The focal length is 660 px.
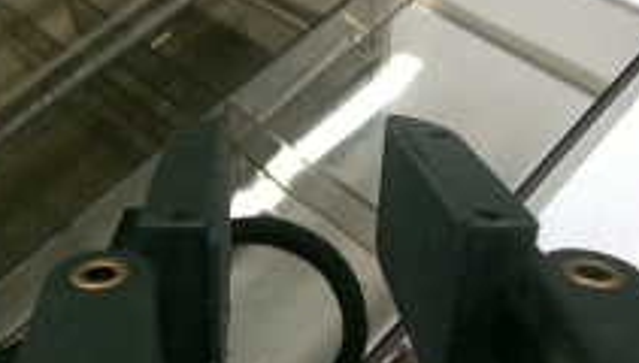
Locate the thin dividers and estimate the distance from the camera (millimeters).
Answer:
[74, 80], 142 millimeters

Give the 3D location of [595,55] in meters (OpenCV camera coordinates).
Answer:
(0.065, -0.030, 0.163)

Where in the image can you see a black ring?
(301, 325)

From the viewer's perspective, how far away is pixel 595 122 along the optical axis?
0.429 feet

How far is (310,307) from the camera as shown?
0.715ft

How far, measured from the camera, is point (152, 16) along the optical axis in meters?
0.153

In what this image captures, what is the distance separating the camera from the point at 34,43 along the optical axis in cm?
25.0

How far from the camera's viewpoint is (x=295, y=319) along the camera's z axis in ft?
0.705

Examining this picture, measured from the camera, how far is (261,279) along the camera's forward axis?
0.737 ft

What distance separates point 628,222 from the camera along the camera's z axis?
9.09 inches

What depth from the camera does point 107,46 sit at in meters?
0.147
